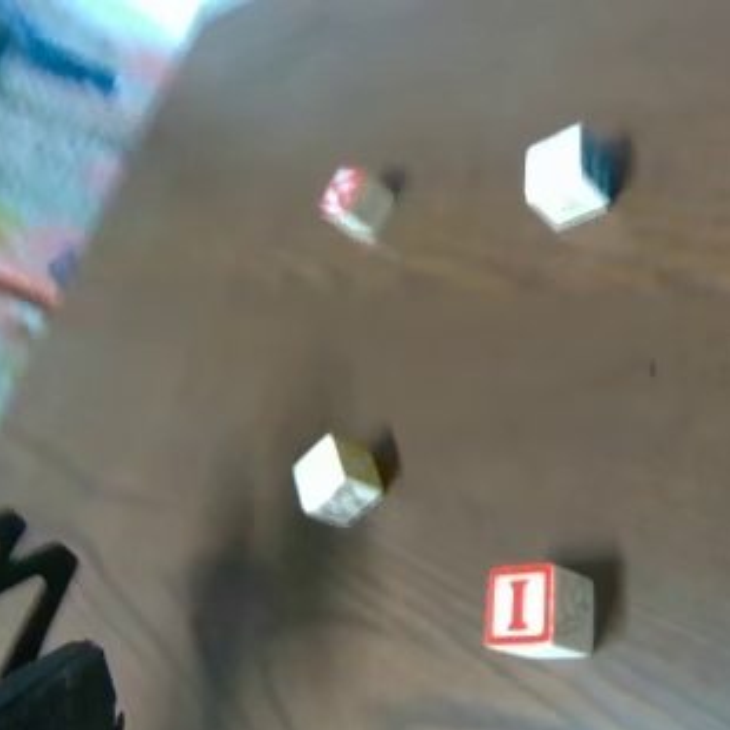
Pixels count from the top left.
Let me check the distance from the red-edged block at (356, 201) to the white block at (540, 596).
approx 29.0 centimetres

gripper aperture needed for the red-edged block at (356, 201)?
That'd be about 3.9 centimetres.

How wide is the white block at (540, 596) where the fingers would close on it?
Probably around 4.0 centimetres.

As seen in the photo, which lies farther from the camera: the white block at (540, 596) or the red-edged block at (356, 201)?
The more distant is the red-edged block.

